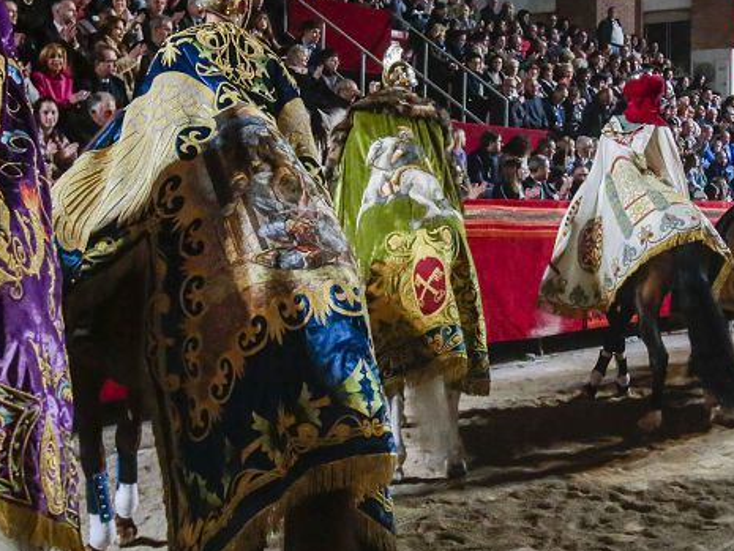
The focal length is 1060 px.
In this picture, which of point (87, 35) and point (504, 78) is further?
point (504, 78)

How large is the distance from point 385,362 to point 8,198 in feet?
9.86

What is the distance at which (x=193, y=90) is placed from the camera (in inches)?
144

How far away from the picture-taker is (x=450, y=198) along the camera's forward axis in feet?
19.3

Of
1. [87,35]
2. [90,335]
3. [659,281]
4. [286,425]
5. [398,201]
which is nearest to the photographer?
[286,425]

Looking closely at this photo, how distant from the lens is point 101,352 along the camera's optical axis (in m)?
4.10

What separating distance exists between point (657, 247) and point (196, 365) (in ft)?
15.0

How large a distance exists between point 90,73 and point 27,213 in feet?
23.7

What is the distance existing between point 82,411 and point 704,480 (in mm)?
3464

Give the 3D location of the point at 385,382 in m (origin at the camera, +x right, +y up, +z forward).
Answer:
(0.10, -0.54, 5.47)

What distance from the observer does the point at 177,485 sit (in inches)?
133

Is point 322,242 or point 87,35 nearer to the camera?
point 322,242

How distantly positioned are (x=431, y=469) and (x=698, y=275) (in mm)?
2380

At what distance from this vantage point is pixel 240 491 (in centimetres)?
326

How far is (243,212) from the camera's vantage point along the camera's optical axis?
341cm

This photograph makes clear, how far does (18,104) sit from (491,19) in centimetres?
1737

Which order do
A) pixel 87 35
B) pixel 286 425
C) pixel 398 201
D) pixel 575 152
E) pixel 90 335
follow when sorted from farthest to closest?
1. pixel 575 152
2. pixel 87 35
3. pixel 398 201
4. pixel 90 335
5. pixel 286 425

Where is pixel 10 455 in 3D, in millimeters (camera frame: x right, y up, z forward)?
(-777, -391, 2452)

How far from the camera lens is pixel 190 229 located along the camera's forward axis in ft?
11.2

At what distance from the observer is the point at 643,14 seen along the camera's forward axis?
2648 cm

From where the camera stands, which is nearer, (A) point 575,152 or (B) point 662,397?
(B) point 662,397

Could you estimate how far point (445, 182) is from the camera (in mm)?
5899

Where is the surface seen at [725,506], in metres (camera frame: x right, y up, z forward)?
(1.87, -1.20, 5.46)
